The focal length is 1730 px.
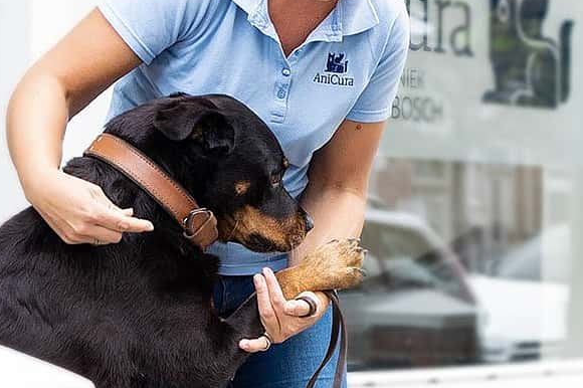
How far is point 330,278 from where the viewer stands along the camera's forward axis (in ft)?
9.61

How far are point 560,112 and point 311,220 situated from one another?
374 cm

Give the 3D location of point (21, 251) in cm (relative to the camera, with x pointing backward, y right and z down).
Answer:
(-284, -44, 9)

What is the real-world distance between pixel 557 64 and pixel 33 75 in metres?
4.08

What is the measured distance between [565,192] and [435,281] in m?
0.87

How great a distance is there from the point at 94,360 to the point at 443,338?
3.42 metres

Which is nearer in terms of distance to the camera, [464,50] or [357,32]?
[357,32]

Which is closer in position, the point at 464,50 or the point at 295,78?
the point at 295,78

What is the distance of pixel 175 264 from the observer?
115 inches

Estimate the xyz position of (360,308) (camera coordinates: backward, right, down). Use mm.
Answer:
(-5810, 231, 382)

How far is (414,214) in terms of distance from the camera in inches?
240

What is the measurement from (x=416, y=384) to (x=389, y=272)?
1.30ft

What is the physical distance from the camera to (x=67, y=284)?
2825mm

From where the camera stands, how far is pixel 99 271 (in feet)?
9.37

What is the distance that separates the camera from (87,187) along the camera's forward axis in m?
2.71

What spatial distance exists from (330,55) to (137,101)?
1.25ft

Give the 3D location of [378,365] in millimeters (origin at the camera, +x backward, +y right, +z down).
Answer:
(-5845, 293, 578)

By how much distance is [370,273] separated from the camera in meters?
5.84

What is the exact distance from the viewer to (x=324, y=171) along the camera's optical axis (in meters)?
3.24

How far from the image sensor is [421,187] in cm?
614

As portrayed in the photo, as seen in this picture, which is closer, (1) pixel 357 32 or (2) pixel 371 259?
(1) pixel 357 32
